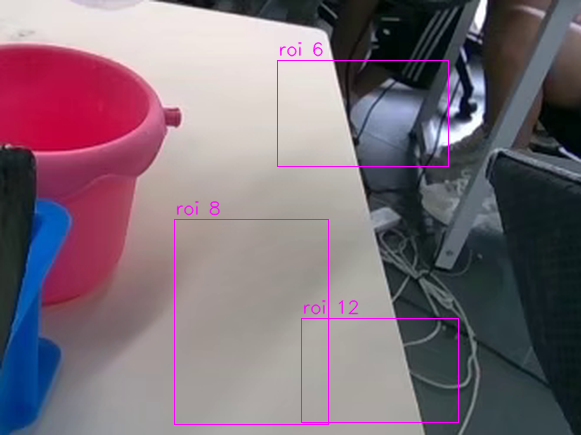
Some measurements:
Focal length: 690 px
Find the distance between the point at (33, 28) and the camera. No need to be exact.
53 centimetres
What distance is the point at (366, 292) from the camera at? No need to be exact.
36 centimetres
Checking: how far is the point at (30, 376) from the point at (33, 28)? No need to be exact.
38 centimetres
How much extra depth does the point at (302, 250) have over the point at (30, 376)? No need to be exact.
14 centimetres
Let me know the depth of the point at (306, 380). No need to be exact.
30 centimetres
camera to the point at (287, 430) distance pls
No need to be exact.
27 centimetres
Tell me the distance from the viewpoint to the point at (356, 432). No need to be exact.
28 centimetres
